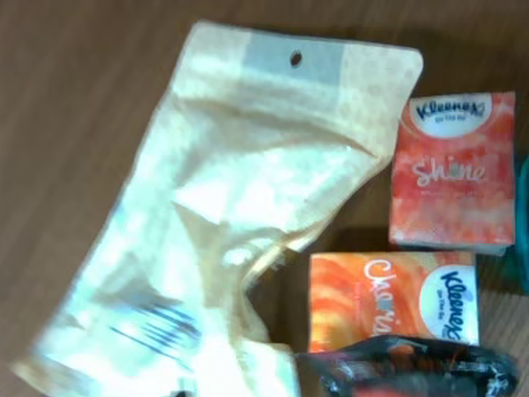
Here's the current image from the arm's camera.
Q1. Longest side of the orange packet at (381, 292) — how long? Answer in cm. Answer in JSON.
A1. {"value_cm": 7.3}

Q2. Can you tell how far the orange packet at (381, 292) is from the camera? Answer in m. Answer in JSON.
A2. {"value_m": 0.205}

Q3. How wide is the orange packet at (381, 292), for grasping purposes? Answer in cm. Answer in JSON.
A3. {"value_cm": 3.7}

